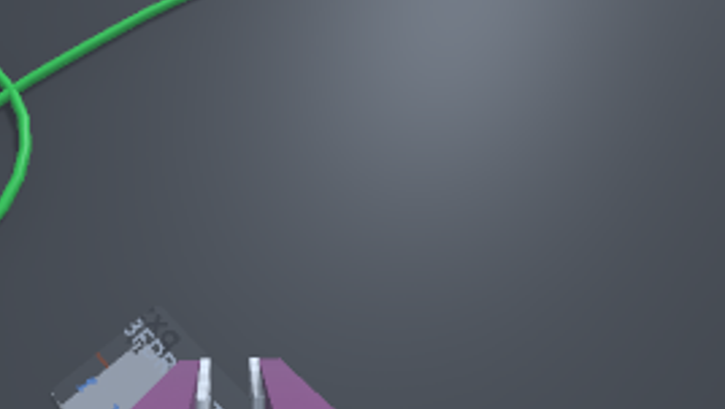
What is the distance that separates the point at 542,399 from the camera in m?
0.216

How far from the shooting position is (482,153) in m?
0.266

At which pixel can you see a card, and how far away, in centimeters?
(136, 369), 19.0 centimeters

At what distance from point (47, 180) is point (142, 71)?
0.232ft

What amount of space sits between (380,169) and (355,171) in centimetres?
1.1

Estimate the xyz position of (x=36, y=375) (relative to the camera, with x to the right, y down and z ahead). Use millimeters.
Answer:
(-116, 66, 180)

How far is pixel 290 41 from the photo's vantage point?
277 mm

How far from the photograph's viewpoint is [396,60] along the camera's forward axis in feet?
0.930

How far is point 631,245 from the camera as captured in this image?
0.259 m

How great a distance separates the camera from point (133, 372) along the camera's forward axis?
0.189 m

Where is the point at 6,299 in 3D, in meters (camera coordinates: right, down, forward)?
(-0.135, 0.040, 0.189)

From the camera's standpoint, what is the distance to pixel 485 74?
29.1 cm

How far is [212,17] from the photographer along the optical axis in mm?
275
